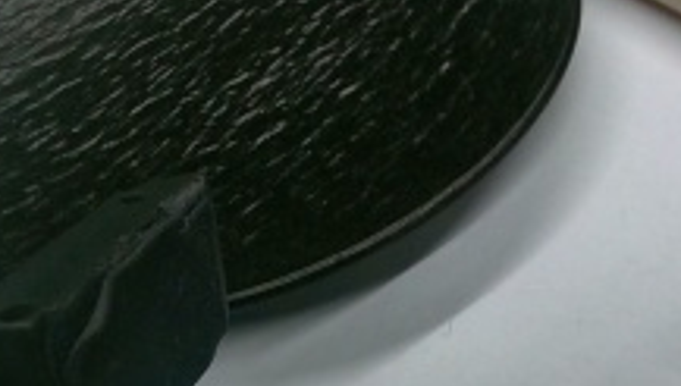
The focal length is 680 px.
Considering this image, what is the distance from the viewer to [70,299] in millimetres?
71

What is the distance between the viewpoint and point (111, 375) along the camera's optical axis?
74mm

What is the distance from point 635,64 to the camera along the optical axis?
0.625 ft

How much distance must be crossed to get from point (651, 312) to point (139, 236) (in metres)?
0.11

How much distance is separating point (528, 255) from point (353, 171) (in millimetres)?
48

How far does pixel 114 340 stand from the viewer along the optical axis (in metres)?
0.07

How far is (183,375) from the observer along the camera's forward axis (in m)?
0.09

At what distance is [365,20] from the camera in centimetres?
21.7

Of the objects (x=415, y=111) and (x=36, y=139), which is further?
(x=36, y=139)

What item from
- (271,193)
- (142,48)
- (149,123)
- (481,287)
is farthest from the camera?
(142,48)

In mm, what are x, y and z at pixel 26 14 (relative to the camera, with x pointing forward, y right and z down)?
(255, -103, -59)

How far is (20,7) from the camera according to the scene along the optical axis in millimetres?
259

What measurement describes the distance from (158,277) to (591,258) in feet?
0.34

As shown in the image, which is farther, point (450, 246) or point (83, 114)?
point (83, 114)

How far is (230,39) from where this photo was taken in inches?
8.94

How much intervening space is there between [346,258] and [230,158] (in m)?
0.05

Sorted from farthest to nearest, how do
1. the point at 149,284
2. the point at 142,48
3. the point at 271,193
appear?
the point at 142,48
the point at 271,193
the point at 149,284

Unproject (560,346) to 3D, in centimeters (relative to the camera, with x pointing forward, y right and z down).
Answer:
(13.9, 4.7, 3.3)

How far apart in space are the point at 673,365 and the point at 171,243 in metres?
0.10

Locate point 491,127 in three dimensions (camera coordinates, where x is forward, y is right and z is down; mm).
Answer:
(165, 37, -16)

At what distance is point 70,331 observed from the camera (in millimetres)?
70

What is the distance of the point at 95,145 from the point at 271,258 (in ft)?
0.24

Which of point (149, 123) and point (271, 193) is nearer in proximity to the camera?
point (271, 193)
